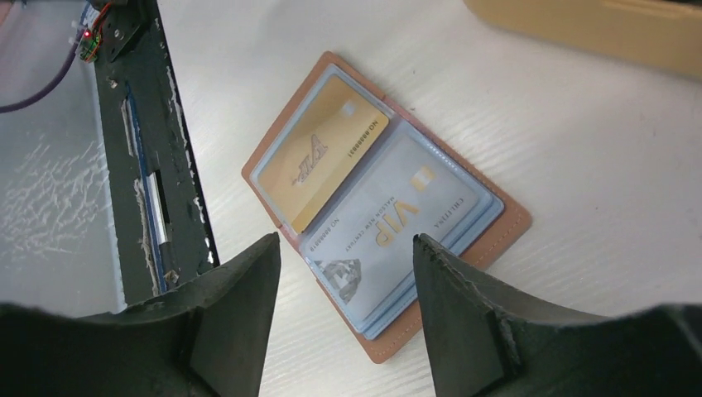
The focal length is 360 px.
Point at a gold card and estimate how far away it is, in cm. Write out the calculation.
Pixel: (339, 126)
Edges: (275, 205), (362, 96)
Span in pixels = √((362 − 275)² + (205 − 96)²) = 139 px
Physical span ≈ 8.6 cm
Distance = focal length × physical span ÷ span in pixels = 360 × 8.6 ÷ 139 = 22.3 cm
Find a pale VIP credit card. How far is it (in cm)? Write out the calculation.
Pixel: (408, 198)
Edges: (331, 293), (440, 160)
Span in pixels = √((440 − 331)² + (293 − 160)²) = 172 px
Physical span ≈ 9.1 cm
Distance = focal length × physical span ÷ span in pixels = 360 × 9.1 ÷ 172 = 19.0 cm
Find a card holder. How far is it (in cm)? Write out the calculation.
Pixel: (362, 184)
Edges: (302, 257), (433, 134)
Span in pixels = √((433 − 302)² + (257 − 134)²) = 180 px
Physical span ≈ 10.0 cm
Distance = focal length × physical span ÷ span in pixels = 360 × 10.0 ÷ 180 = 20.0 cm
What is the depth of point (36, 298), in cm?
40.4
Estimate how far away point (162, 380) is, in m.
0.060
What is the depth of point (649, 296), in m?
0.133
